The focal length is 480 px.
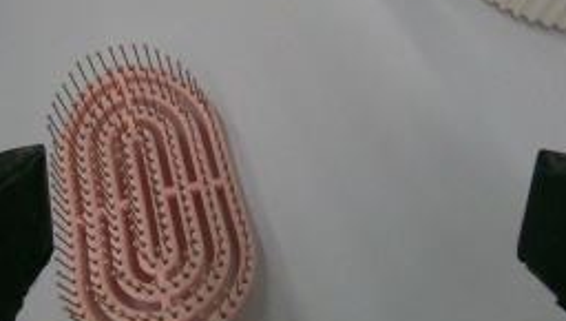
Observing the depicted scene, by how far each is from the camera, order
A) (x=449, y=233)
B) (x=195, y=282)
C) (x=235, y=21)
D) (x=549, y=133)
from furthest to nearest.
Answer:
(x=235, y=21), (x=549, y=133), (x=449, y=233), (x=195, y=282)

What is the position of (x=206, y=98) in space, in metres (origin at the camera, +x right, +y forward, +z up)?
(-0.036, 0.220, 0.029)

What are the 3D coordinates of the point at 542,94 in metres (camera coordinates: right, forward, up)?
(0.118, 0.229, 0.031)

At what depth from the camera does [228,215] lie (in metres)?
0.189

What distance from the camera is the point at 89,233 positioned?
179mm

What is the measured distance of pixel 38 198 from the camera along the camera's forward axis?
0.081 metres

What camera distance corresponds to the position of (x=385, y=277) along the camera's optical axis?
190mm

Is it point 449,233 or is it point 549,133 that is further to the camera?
point 549,133

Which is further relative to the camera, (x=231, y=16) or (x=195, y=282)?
(x=231, y=16)

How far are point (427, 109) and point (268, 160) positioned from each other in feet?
0.250

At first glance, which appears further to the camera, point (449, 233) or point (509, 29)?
point (509, 29)

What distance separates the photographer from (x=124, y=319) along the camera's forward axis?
0.531ft

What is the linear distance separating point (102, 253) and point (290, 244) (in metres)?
0.072

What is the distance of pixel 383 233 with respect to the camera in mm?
198

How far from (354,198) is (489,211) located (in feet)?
0.176

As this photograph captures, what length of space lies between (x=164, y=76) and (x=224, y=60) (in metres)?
0.033

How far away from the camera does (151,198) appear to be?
18.6 cm

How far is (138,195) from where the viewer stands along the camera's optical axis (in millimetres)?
183

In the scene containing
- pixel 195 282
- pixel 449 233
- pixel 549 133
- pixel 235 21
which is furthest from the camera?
pixel 235 21

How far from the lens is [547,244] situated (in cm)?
9.1

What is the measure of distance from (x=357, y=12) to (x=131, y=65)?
11.7 cm

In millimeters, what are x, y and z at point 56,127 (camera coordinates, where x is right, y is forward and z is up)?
(-104, 211, 15)

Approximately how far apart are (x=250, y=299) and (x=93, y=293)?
0.058 metres
